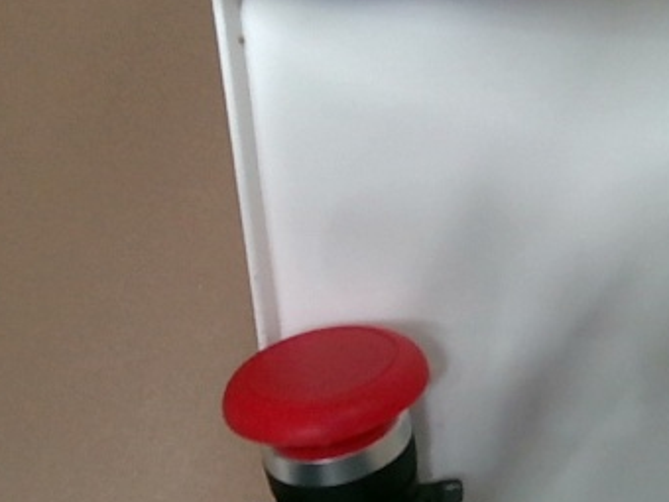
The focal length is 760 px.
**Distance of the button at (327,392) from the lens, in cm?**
Approximately 14.1 cm.

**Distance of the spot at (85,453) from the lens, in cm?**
Approximately 36.2 cm.

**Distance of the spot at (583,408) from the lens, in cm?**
Approximately 16.9 cm.

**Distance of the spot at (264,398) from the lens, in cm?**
Approximately 14.2 cm.

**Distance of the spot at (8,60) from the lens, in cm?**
Approximately 31.6 cm.

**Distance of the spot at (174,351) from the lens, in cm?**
Approximately 33.7 cm.

